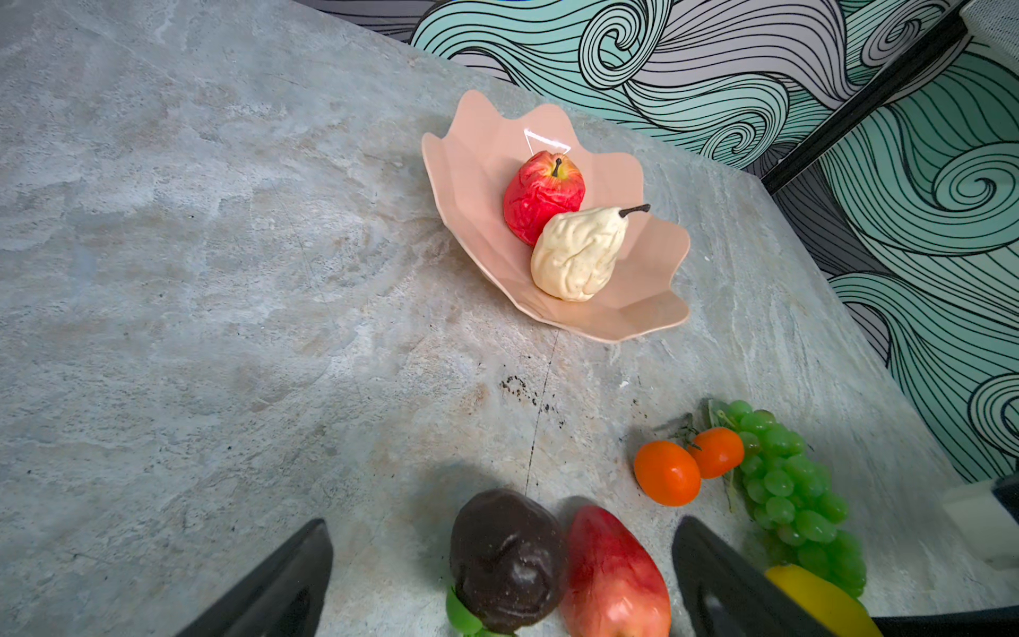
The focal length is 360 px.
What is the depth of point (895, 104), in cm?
60.6
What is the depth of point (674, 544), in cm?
9.4
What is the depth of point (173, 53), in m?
0.29
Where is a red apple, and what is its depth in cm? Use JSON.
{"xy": [546, 187], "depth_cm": 29.3}
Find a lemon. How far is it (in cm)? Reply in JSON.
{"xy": [844, 616], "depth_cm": 22.2}
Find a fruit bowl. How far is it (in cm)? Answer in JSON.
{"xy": [472, 162], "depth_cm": 32.4}
